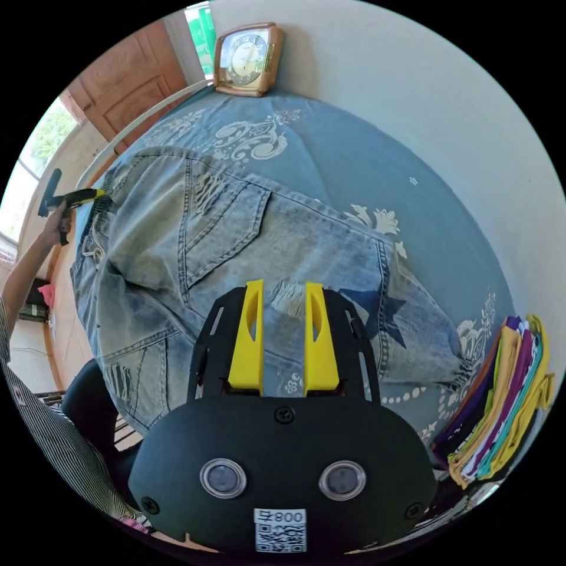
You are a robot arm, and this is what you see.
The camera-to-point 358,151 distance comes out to 9.2 inches.
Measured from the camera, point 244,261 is 8.0 inches away.
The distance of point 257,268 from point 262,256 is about 0.7 inches.
